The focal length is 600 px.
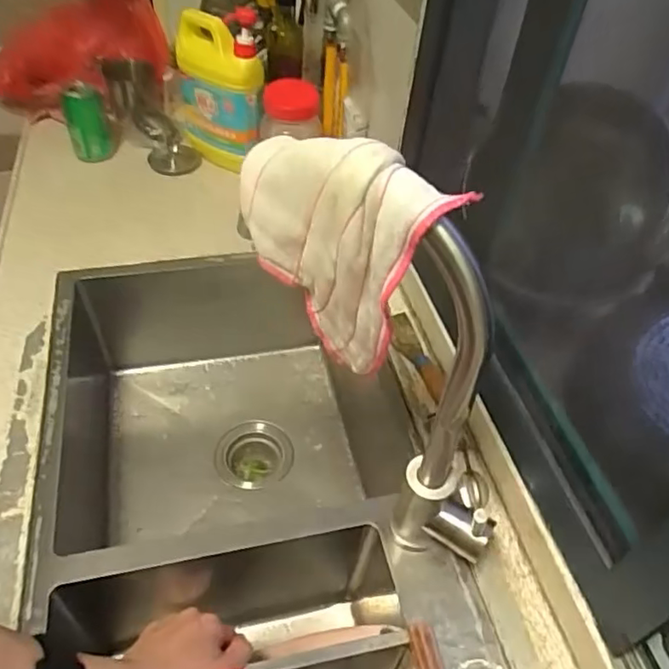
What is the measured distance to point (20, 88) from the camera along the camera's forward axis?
3.331ft

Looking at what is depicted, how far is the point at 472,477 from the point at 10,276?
2.117ft

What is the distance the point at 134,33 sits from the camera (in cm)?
108.8

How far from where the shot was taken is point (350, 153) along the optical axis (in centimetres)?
35.4

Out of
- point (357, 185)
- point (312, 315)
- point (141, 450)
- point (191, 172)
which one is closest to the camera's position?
point (357, 185)

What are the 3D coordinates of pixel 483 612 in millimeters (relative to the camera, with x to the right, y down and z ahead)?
(135, 252, 543)

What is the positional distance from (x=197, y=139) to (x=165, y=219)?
0.567 ft

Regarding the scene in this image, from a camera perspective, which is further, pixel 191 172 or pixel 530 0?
pixel 191 172

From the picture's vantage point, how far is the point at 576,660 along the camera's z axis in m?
0.518

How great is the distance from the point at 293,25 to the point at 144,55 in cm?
37.0

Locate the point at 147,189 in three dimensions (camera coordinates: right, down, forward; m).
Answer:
(-0.299, -0.232, 0.955)

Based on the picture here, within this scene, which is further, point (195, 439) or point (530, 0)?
point (195, 439)

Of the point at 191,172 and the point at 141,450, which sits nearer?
the point at 141,450

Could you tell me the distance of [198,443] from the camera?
0.858 meters

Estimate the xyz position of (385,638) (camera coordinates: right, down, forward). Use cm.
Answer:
(4.4, 26.5, 52.0)

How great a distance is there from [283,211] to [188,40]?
0.636 meters

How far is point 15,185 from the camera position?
93.5 centimetres

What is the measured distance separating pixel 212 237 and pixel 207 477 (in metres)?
0.340

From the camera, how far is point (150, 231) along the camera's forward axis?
0.880 meters

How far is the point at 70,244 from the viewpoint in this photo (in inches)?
33.44

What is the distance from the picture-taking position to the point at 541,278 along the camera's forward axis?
0.693 meters

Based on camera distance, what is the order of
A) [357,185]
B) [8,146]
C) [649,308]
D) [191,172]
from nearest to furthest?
[357,185], [649,308], [191,172], [8,146]

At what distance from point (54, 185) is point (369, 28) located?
21.42 inches
